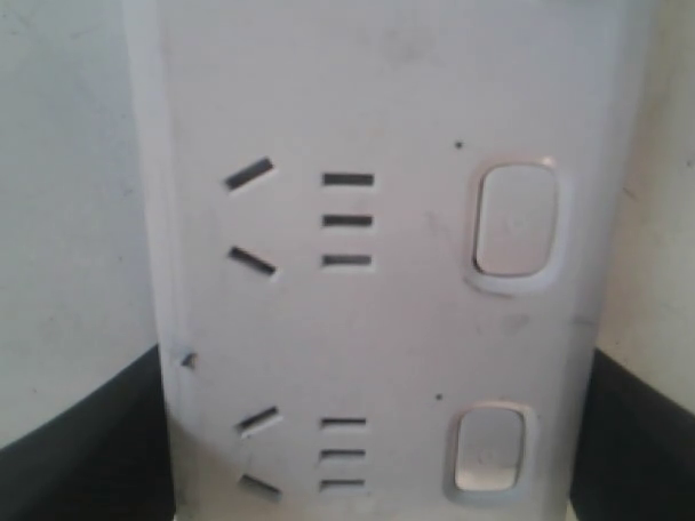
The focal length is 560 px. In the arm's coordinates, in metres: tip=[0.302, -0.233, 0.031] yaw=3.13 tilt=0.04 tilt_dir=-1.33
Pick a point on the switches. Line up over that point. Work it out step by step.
Switches: at (517, 224)
Spot straight below the gripper: (371, 371)
Error right in the picture ≈ 0.020 m
Error up in the picture ≈ 0.043 m
Picture right, in the arm's axes = (cos(yaw), sin(yaw)) = (cos(3.13), sin(3.13)) = (-1.000, 0.012)
Picture up, in the arm's axes = (-sin(yaw), cos(yaw)) = (-0.012, -1.000)
Move = error right * picture right + error up * picture up = 0.020 * (-1.000, 0.012) + 0.043 * (-0.012, -1.000) = (-0.021, -0.043) m
New position = tip + move = (0.302, -0.233) + (-0.021, -0.043) = (0.281, -0.276) m
Length of the move = sqrt((-0.021)^2 + (-0.043)^2) = 0.048 m
Lined up to begin with (within 0.02 m)? 0.048 >= 0.02, so no
